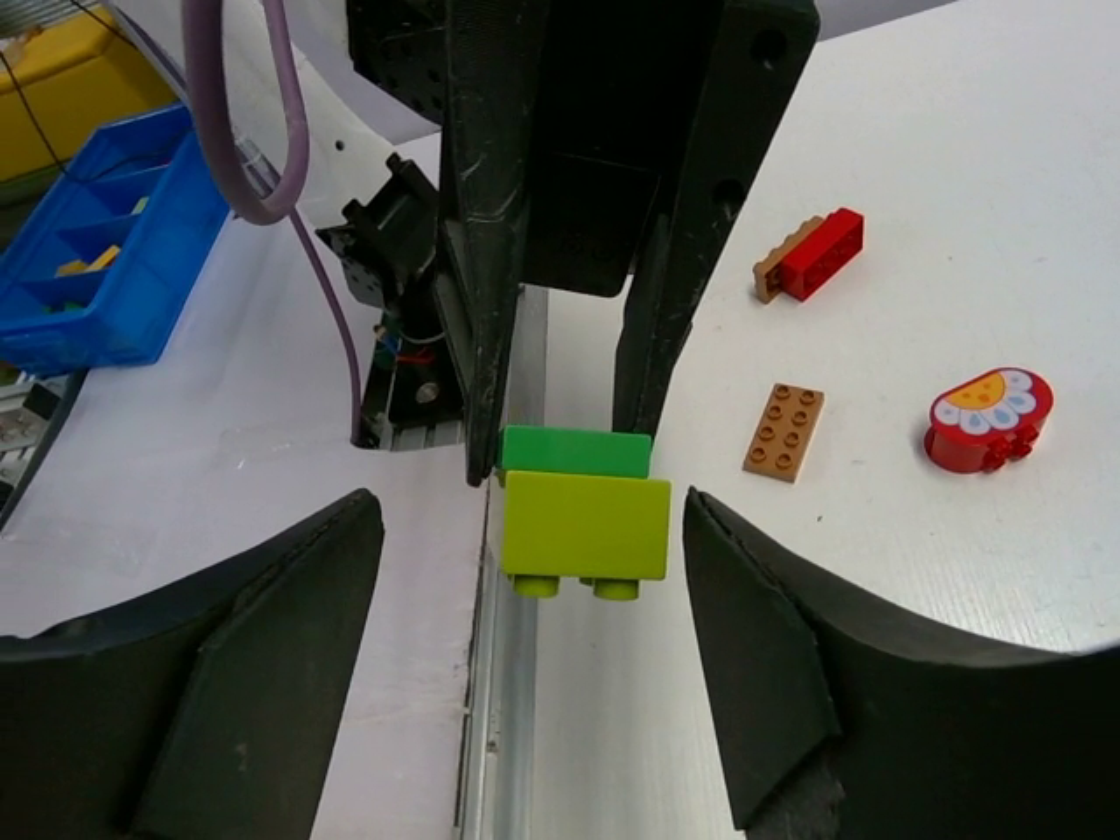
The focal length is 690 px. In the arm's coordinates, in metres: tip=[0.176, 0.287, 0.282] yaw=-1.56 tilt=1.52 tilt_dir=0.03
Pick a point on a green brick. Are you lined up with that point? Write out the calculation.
Green brick: at (531, 447)
Where the gripper would land if lowered vertically: (531, 506)
Offset right in the image ~ 0.004 m
Offset up in the image ~ 0.007 m
Image right, in the arm's axes = (cos(yaw), sin(yaw)) = (cos(-1.56), sin(-1.56)) = (0.011, -1.000)
Image up, in the arm's axes = (-sin(yaw), cos(yaw)) = (1.000, 0.011)
Move = offset right * image right + offset up * image up = 0.004 * (0.011, -1.000) + 0.007 * (1.000, 0.011) = (0.007, -0.004) m
Goal = tip + move = (0.176, 0.287) + (0.007, -0.004) = (0.183, 0.283) m
Distance to move = sqrt(0.007**2 + (-0.004)**2) = 0.008 m
Lined up (within 0.02 m)? 0.008 < 0.02, so yes
